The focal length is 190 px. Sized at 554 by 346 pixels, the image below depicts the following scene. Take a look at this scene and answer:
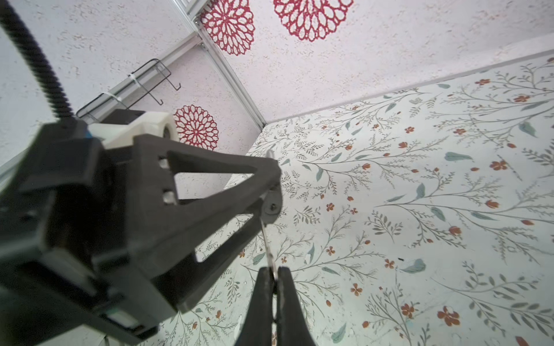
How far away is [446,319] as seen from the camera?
0.200 meters

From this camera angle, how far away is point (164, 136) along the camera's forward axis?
16.0cm

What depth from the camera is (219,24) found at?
24.48 inches

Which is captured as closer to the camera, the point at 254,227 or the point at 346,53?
the point at 254,227

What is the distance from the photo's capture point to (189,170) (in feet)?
0.367

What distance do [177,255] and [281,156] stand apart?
1.649 feet

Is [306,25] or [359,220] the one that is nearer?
[359,220]

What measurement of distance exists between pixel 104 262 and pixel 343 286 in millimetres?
286

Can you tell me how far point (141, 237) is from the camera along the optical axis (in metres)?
0.065

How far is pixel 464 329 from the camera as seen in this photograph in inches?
7.46

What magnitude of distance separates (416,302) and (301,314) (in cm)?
23.7

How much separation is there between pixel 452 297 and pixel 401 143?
24.5 centimetres

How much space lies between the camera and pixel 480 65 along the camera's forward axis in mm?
404

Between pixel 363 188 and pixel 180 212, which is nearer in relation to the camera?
pixel 180 212

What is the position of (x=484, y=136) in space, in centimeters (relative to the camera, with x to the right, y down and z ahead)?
(32.1, -4.6, 29.6)

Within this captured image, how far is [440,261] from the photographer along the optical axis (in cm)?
23.2

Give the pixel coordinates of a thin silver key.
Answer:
(267, 245)

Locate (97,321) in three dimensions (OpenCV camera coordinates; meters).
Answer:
(-0.070, 0.056, 0.076)
